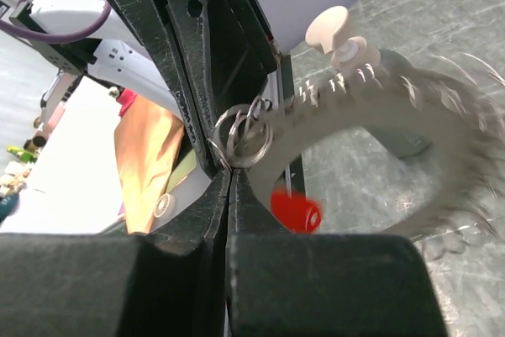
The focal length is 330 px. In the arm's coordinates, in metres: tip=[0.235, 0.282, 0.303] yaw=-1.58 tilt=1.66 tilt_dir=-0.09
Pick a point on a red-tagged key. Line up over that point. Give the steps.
Red-tagged key: pixel (297, 213)
Going straight down, the gripper lands at: (463, 326)
Error right in the picture ≈ 0.007 m (measured parallel to the ground, though from here the point appears left of the landing spot)
Error up in the picture ≈ -0.005 m (measured parallel to the ground, though from here the point appears above the landing spot)
Picture right, in the arm's axes = (cos(yaw), sin(yaw)) = (cos(-1.58), sin(-1.58)) = (-0.009, -1.000)
Picture up, in the arm's axes = (-sin(yaw), cos(yaw)) = (1.000, -0.009)
Move = error right * picture right + error up * picture up = 0.007 * (-0.009, -1.000) + (-0.005) * (1.000, -0.009) = (-0.005, -0.007) m
Goal = tip + move = (0.235, 0.282) + (-0.005, -0.007) = (0.230, 0.275) m
Length of the move = sqrt((-0.005)^2 + (-0.007)^2) = 0.009 m
Lined up to begin with (within 0.02 m)? 0.009 < 0.02, so yes
